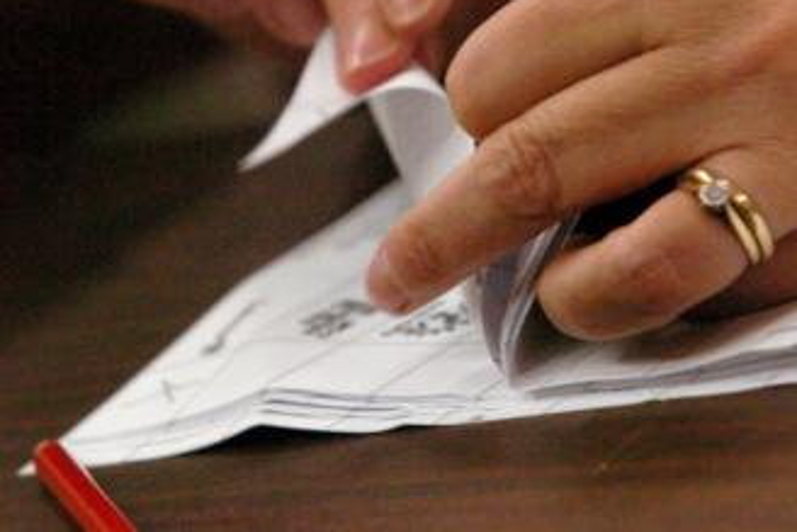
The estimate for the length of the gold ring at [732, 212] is 1.9 centimetres.
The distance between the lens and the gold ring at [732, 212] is 33.7 centimetres.
